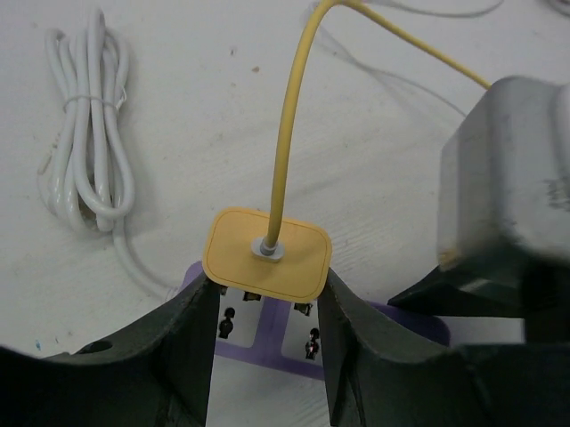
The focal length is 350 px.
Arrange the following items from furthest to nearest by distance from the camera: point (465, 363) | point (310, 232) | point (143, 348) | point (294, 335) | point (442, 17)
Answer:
point (442, 17)
point (294, 335)
point (310, 232)
point (143, 348)
point (465, 363)

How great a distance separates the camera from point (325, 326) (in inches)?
4.91

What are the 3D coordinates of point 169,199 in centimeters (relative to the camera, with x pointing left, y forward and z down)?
(8.5, 24.3, -1.2)

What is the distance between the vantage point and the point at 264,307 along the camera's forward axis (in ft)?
0.62

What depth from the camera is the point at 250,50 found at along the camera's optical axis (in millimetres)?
293

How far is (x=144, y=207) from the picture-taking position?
24.0 cm

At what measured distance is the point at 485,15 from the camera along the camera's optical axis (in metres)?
0.33

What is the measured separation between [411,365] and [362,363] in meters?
0.03

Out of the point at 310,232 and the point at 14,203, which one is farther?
the point at 14,203

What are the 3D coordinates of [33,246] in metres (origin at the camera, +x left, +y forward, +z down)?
(0.169, 0.225, 0.020)

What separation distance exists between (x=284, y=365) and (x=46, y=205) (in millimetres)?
189

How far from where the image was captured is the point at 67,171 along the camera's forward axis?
0.22 m

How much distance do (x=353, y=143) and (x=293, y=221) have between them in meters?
0.17

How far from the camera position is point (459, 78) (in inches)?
11.85

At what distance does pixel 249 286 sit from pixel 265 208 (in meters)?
0.13

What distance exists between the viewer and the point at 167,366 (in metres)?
0.08

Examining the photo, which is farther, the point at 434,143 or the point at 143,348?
the point at 434,143

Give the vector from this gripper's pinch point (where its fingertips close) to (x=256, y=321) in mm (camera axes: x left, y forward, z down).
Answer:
(10, 39, 32)

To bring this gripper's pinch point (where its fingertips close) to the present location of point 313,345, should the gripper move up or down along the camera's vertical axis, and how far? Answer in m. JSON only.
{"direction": "down", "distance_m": 0.046}

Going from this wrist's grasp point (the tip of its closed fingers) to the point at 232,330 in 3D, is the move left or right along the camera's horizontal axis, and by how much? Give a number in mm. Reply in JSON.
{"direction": "left", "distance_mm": 23}

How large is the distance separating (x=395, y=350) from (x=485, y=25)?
14.59 inches

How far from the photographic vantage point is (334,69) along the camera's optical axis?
29.3 centimetres

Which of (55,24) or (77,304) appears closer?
(77,304)

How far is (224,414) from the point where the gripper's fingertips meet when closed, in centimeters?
11.1

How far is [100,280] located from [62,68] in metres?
0.17

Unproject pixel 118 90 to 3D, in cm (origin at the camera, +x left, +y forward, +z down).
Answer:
(12.9, 25.7, -9.4)

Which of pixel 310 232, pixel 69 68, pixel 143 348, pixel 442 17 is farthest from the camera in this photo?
pixel 442 17
